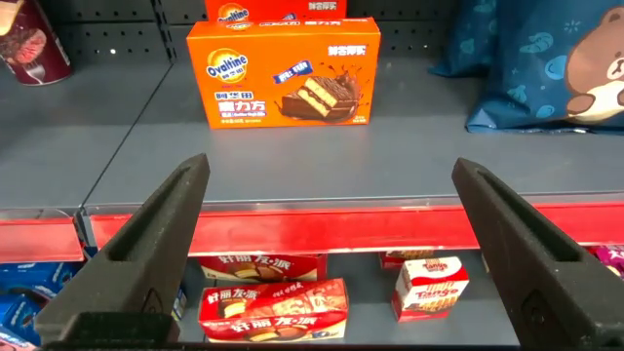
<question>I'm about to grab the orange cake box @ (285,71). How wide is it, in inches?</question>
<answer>Roughly 4 inches</answer>
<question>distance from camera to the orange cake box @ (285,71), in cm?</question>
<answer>Roughly 30 centimeters</answer>
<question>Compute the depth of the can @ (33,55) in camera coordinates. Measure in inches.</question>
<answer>Roughly 16 inches</answer>
